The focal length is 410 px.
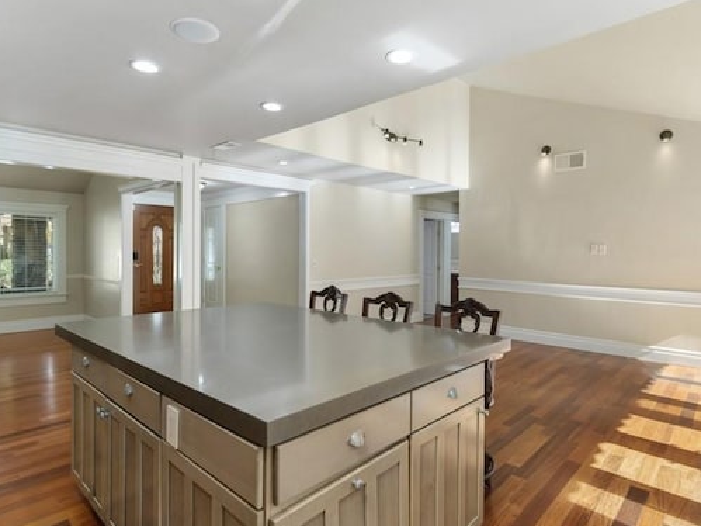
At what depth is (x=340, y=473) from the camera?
1160mm

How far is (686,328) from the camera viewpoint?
470cm

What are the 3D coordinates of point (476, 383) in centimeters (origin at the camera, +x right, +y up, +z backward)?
(52, -49, -172)

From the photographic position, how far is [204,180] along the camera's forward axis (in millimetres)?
4713

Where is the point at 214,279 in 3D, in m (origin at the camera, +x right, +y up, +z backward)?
(-2.35, -0.27, -7.06)

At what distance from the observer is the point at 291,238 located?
19.0ft

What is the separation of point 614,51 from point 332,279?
13.5 ft

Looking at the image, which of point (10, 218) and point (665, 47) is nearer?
point (665, 47)

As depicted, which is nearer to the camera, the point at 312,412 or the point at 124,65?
the point at 312,412

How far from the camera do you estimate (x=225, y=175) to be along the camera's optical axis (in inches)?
186

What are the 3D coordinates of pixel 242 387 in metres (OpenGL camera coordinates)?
(-0.31, -0.35, -1.18)

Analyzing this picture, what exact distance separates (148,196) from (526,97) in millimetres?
6068

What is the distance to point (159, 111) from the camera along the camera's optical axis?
3.01m

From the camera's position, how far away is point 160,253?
7.16m

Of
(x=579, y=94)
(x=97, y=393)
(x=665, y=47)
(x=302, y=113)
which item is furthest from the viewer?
(x=579, y=94)

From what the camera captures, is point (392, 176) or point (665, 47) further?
point (392, 176)

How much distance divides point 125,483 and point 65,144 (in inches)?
126

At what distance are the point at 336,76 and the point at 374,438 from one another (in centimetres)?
198

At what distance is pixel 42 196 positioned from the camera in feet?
21.6

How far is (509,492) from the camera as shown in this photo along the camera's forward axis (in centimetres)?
223

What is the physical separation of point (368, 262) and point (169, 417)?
5.32 metres

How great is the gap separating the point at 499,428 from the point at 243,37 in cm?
297

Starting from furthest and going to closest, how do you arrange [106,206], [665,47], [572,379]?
[106,206]
[572,379]
[665,47]
